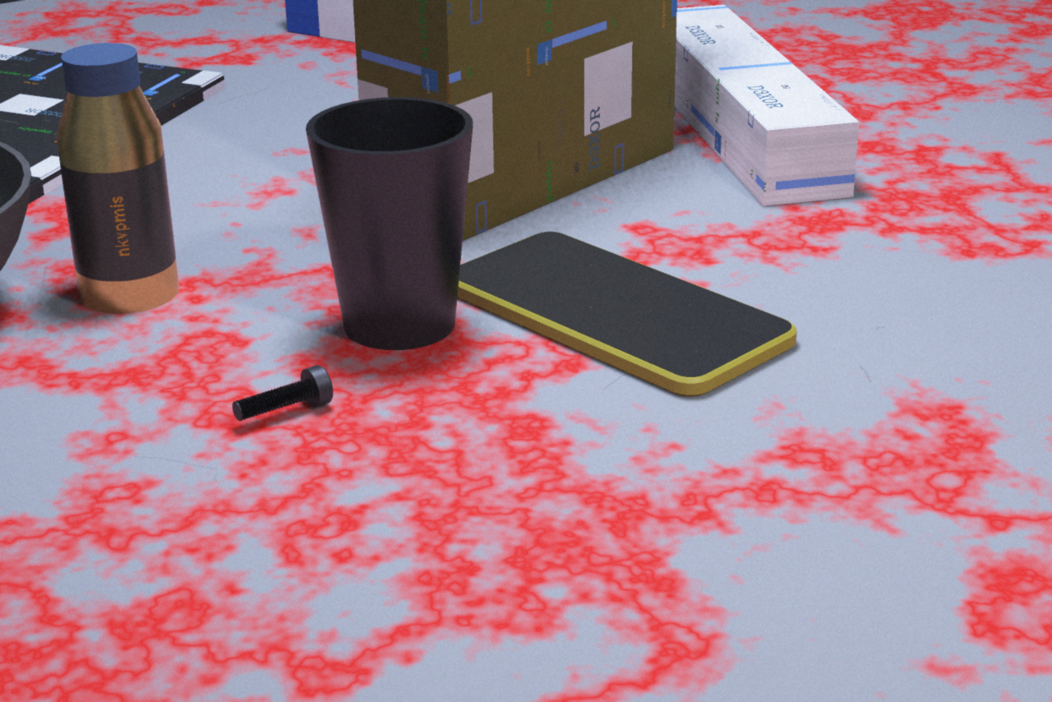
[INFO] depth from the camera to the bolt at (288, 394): 66 cm
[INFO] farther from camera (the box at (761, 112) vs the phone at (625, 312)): The box
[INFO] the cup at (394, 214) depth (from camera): 67 cm
